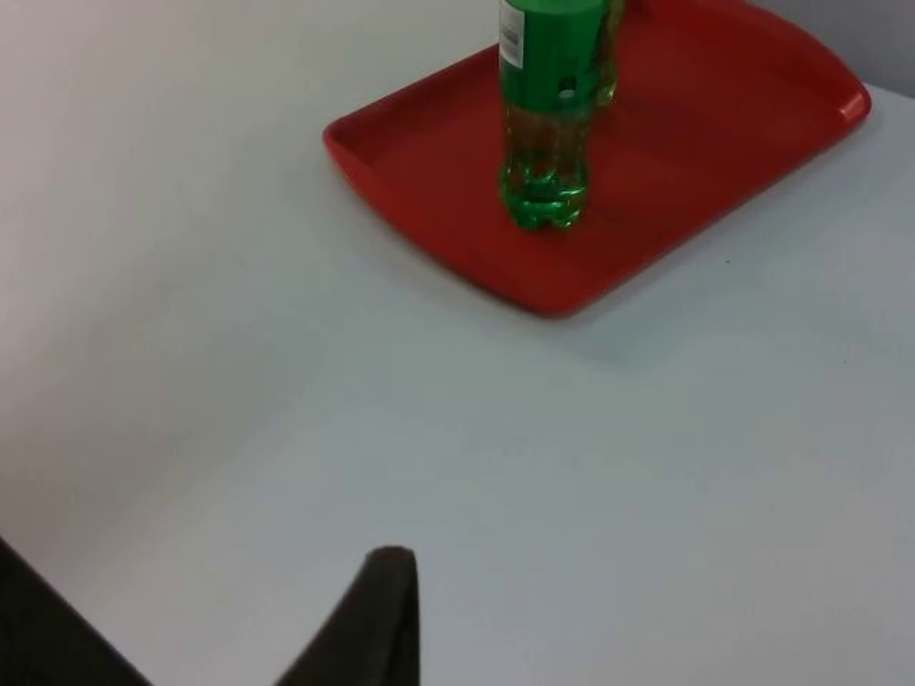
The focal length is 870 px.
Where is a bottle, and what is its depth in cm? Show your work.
Location: (551, 39)
Opposite edges: (503, 114), (591, 114)
Span in pixels = 591 - 503 = 88 px
Actual span ≈ 5.3 cm
Depth = focal length · actual span / span in pixels = 870 · 5.3 / 88 = 52.4 cm
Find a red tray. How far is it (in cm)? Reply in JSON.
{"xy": [732, 96], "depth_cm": 68.6}
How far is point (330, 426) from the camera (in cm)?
49.2
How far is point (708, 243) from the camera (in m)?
0.582
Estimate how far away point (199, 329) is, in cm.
54.7
